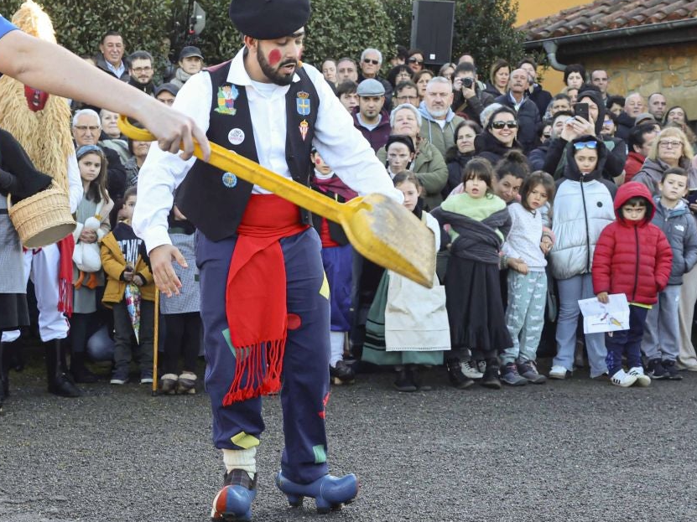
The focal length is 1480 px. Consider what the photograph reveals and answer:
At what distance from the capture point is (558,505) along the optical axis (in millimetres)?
6065

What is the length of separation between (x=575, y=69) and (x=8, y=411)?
32.8 ft

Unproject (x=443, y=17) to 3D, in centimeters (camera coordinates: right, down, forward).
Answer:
(100, -260, 1602)

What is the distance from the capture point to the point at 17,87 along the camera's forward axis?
8.59 meters

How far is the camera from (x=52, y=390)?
9.32m

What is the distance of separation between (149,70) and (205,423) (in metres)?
4.67

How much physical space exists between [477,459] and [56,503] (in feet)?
7.23

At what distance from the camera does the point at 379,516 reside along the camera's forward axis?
579 centimetres

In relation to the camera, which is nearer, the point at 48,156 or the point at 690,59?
the point at 48,156

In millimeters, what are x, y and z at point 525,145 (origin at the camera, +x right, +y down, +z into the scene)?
(1554, -1024, 13383)

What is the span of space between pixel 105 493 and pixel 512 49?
14.6 m

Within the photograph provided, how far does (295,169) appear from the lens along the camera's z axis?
18.6 feet

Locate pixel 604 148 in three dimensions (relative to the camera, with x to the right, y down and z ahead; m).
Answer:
(1.99, -0.88, 11.89)

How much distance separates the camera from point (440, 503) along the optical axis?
19.9 ft

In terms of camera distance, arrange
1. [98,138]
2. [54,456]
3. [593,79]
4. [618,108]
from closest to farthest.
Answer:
[54,456] < [98,138] < [618,108] < [593,79]

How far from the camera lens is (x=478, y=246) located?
34.2 ft

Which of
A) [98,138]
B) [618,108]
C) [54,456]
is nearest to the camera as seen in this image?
[54,456]

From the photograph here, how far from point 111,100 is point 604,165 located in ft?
29.1

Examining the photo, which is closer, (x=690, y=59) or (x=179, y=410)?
(x=179, y=410)

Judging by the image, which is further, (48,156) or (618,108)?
(618,108)

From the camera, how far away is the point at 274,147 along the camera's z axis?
562 cm

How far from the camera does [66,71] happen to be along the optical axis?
3.41m

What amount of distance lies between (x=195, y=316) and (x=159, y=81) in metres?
4.35
